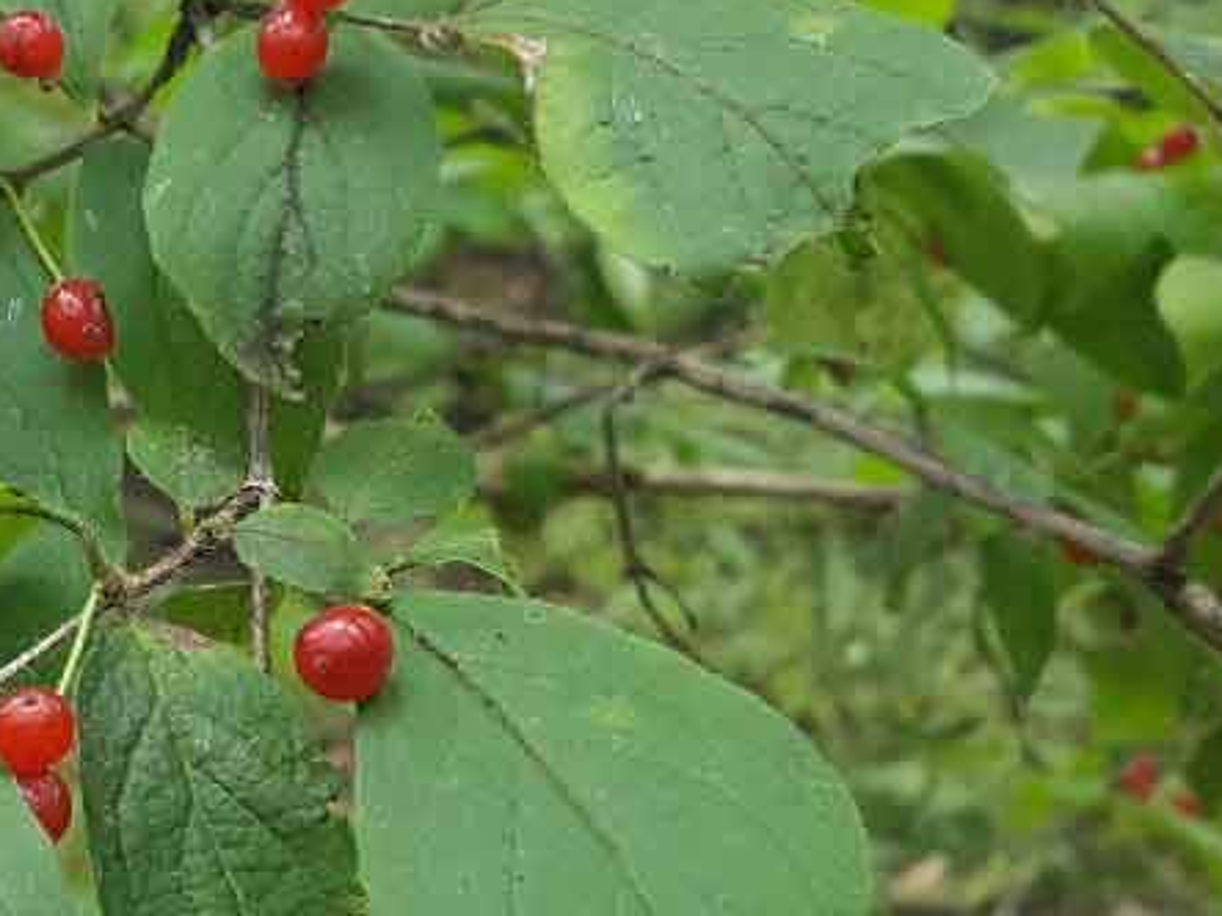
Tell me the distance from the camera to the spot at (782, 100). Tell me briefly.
Roughly 10 inches.
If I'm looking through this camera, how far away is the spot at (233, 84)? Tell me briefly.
Somewhere near 10 inches.
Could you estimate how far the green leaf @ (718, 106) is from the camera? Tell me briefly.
Its depth is about 10 inches.
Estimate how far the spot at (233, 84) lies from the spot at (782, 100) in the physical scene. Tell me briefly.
roughly 2 inches
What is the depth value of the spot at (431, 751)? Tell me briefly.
Its depth is about 9 inches.
